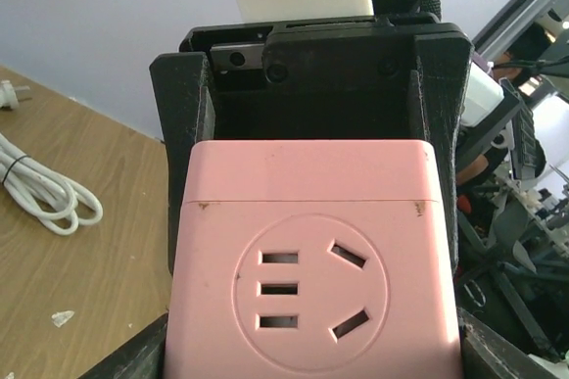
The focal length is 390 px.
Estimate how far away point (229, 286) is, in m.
0.08
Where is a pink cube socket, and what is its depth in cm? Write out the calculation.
Location: (314, 315)
Endpoints: (173, 281), (451, 281)
Size in pixels = 451 - 173 = 278 px
Real size ~ 5.7 cm
Depth = focal length * real size / size in pixels = 390 * 5.7 / 278 = 8.0 cm
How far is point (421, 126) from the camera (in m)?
0.12
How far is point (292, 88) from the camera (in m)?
0.14
